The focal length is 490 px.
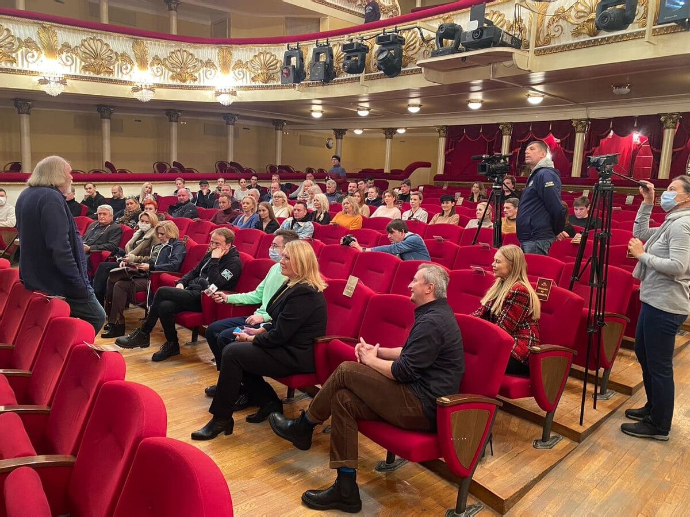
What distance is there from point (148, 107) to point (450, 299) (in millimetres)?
11640

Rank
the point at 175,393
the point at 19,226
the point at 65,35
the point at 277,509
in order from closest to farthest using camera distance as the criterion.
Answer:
the point at 277,509 < the point at 19,226 < the point at 175,393 < the point at 65,35

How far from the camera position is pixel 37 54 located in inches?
352

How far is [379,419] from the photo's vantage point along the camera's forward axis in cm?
204

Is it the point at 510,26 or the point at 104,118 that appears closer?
the point at 510,26

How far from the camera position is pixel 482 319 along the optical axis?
7.69 feet

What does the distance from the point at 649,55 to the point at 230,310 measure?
523cm

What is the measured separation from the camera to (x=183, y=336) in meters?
4.05

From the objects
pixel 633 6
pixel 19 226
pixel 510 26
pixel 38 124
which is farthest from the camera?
pixel 38 124

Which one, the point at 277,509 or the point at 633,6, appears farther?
the point at 633,6

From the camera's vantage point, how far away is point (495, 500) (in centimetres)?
203

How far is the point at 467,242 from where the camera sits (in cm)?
480

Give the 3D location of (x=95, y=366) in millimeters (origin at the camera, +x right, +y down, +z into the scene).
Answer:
(-801, 347, 1566)

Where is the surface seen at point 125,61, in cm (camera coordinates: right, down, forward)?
(-443, -398, 988)

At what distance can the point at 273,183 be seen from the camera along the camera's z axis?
789 cm

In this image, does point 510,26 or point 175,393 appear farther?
point 510,26

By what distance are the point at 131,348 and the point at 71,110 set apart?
34.6ft

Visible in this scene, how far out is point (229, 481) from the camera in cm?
213

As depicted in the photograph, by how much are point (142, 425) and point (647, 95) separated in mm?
9202

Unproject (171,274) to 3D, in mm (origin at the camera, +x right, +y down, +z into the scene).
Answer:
(-1450, 132, 4074)

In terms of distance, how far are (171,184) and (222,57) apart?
304 centimetres

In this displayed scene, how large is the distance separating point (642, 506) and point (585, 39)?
5.49 m

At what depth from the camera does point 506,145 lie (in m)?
10.8
